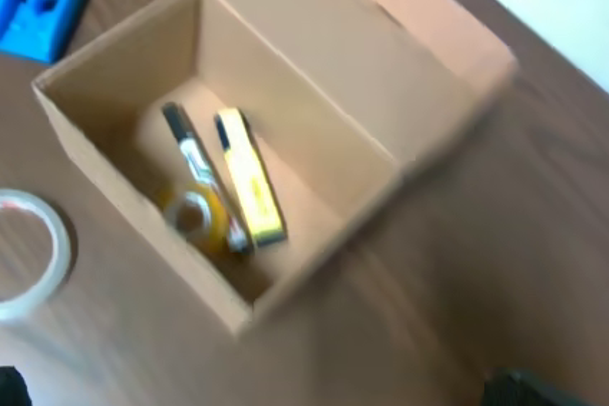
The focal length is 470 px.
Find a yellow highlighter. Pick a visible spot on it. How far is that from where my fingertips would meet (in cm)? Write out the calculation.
Where the fingertips would meet: at (249, 404), depth ~ 9.5 cm
Yellow highlighter: at (262, 215), depth ~ 36.0 cm
Forward = object depth - fingertip depth = 36.0 - 9.5 = 26.5 cm
Right of the fingertips ~ 1.0 cm
Down from the fingertips ~ -4.8 cm
Total distance = sqrt(forward**2 + right**2 + down**2) = sqrt(26.5**2 + 1.0**2 + (-4.8)**2) = 26.9 cm
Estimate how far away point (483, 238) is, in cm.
39.9
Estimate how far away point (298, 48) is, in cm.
31.9
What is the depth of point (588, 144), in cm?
44.9
